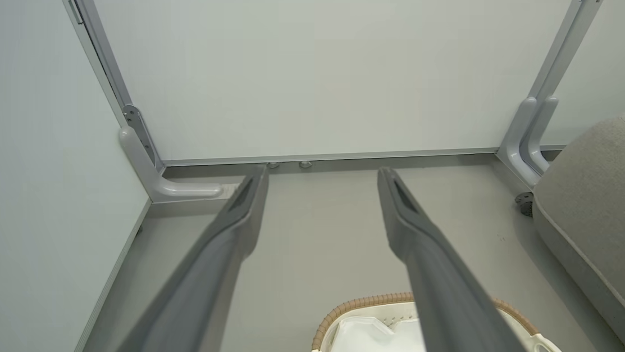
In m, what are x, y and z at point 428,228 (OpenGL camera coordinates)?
(0.033, -0.015, -0.078)

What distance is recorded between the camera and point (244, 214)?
8.3 centimetres

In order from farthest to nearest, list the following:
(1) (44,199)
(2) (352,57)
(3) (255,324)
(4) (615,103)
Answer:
(4) (615,103) → (2) (352,57) → (3) (255,324) → (1) (44,199)

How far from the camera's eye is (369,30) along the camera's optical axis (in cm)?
52.7

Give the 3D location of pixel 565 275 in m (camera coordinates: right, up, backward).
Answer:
(0.529, -0.209, -0.557)

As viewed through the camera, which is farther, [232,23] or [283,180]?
[283,180]

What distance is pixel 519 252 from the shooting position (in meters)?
0.601

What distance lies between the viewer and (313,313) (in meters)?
0.508

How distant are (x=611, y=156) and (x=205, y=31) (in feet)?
2.409

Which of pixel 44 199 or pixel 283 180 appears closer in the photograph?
pixel 44 199

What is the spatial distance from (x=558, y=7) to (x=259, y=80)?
650 mm

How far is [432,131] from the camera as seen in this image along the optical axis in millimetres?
704

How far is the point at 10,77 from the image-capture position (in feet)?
0.936

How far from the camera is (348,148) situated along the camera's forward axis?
71.8cm

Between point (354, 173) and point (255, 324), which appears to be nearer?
point (255, 324)

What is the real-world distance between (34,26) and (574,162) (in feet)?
2.795

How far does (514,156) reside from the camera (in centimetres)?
73.2

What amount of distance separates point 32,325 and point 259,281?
0.330 meters

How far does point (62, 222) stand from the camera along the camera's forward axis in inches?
14.41

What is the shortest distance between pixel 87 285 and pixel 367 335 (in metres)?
0.421

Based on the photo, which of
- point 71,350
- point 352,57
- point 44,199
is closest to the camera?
point 44,199

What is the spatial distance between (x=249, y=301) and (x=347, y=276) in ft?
0.636

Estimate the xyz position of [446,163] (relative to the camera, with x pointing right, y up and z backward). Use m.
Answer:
(0.408, 0.038, -0.827)
